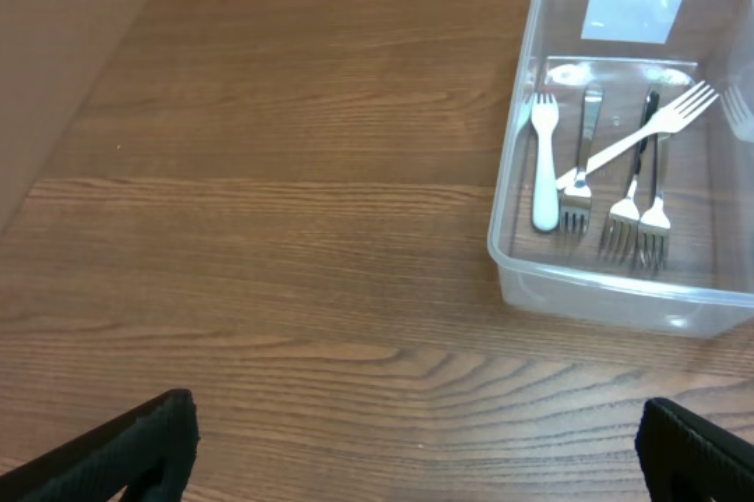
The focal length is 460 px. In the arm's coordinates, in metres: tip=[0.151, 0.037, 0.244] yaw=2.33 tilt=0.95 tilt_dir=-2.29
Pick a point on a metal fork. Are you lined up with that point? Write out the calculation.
Metal fork: at (578, 194)
Spot straight below the gripper: (463, 468)
Offset right in the image ≈ 0.110 m
Offset up in the image ≈ 0.221 m
Image right, in the arm's axes = (cos(yaw), sin(yaw)) = (cos(2.33), sin(2.33)) = (-0.688, 0.725)
Image up, in the arm's axes = (-sin(yaw), cos(yaw)) = (-0.725, -0.688)
Move = offset right · image right + offset up · image up = 0.110 · (-0.688, 0.725) + 0.221 · (-0.725, -0.688) = (-0.236, -0.072) m
Goal = tip + move = (0.151, 0.037) + (-0.236, -0.072) = (-0.085, -0.035) m
Distance to move = √((-0.236)² + (-0.072)²) = 0.247 m
Lined up (within 0.02 m)? 0.247 ≥ 0.02, so no
